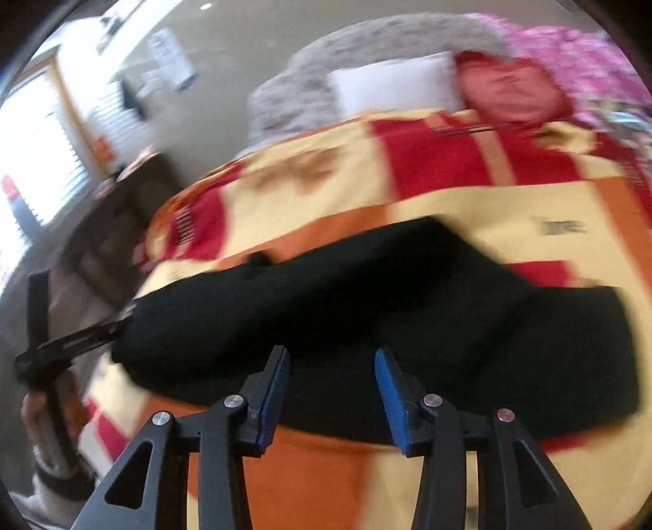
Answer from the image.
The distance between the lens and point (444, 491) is 1.6 inches.
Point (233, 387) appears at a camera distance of 6.9 inches.
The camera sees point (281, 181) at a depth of 12.2 inches.
